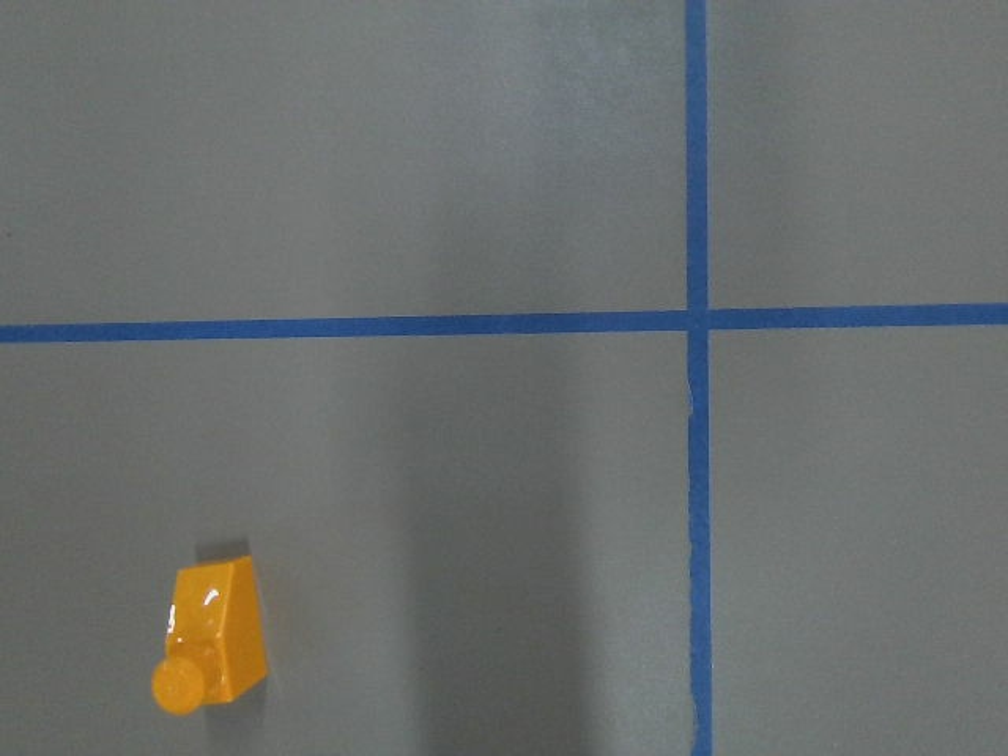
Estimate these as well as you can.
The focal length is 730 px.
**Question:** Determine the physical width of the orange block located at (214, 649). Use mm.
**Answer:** Approx. 44 millimetres

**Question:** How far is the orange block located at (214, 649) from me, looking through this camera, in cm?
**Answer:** Approx. 34.6 centimetres

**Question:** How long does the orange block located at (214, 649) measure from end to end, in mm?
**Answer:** Approx. 66 millimetres

